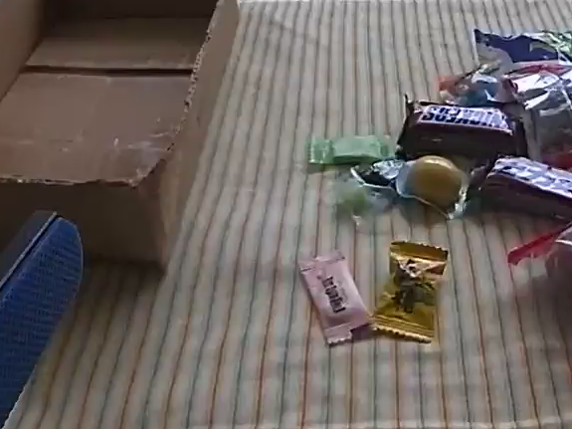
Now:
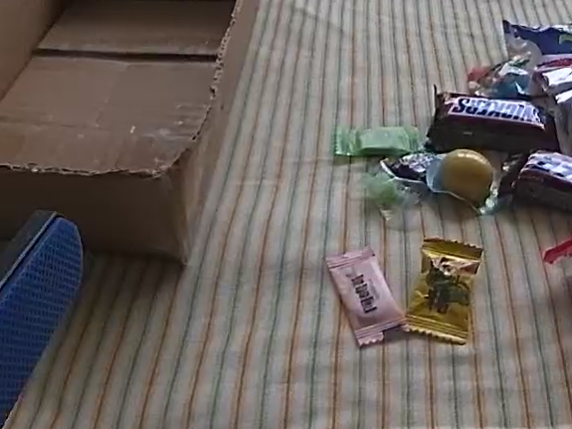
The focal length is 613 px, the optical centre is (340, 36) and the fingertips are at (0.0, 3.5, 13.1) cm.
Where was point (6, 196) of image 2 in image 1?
out of view
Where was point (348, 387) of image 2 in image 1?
[318, 383]
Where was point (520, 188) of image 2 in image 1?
[487, 192]
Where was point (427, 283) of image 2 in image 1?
[394, 284]
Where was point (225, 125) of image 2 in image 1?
[204, 136]
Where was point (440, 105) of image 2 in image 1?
[410, 113]
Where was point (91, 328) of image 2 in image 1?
[75, 331]
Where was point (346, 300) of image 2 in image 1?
[316, 301]
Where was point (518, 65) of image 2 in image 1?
[488, 73]
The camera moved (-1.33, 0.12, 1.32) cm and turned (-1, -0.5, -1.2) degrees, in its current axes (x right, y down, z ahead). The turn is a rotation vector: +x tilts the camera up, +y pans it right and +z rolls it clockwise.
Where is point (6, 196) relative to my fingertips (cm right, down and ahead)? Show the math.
In image 1: out of view, so can't triangulate
Depth ≈ 23.2 cm
Right of the camera ≈ -14.5 cm
Down from the camera ≈ 7.0 cm
From the fingertips = (right, down, depth) − fingertips = (-14.5, 7.0, 23.2) − (0.0, 3.5, 13.1) = (-14.5, 3.5, 10.1) cm
Is that point where the fingertips would close? no
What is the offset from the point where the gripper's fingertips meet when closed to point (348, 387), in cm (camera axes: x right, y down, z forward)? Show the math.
In image 1: (318, 383)
Lens distortion: too large to triangulate
Depth ≈ 20.8 cm
Right of the camera ≈ 0.3 cm
Down from the camera ≈ 13.5 cm
From the fingertips = (right, down, depth) − fingertips = (0.3, 13.5, 20.8) − (0.0, 3.5, 13.1) = (0.3, 10.0, 7.7) cm
Is that point where the fingertips would close? no
